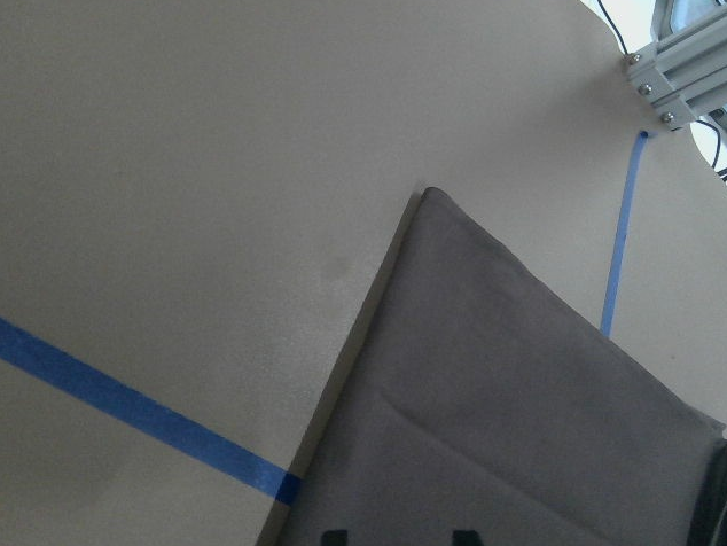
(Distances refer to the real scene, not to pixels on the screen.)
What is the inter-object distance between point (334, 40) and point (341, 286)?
12.4 centimetres

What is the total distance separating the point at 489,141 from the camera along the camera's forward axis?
309 millimetres

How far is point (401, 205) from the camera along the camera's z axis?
259mm

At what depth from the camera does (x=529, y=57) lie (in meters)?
0.354

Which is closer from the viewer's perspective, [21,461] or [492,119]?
[21,461]

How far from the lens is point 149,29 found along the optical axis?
0.209 m

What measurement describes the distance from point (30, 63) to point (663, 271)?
39.2 cm

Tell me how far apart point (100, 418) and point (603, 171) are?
0.342 m

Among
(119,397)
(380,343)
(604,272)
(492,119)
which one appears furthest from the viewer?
(604,272)

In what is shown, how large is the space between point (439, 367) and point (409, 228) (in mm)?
67

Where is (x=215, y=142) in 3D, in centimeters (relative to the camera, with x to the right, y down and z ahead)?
(-5.9, -5.2, 21.2)

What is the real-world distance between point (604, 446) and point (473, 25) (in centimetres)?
26.0

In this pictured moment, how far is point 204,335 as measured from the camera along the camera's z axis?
0.191m

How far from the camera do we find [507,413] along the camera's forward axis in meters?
0.264

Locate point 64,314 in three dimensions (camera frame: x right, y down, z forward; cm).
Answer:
(-9.4, 1.3, 16.8)

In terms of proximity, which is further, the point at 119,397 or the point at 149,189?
the point at 149,189

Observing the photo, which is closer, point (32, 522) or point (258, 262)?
point (32, 522)

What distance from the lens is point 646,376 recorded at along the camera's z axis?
338 millimetres

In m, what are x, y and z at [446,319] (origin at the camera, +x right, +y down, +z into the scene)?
(0.040, 0.022, 0.256)

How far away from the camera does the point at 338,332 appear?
0.222 metres

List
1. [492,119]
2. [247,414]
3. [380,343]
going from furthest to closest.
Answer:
[492,119] > [380,343] > [247,414]

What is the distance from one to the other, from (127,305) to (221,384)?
0.042 metres

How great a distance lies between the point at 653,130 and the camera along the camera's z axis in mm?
426
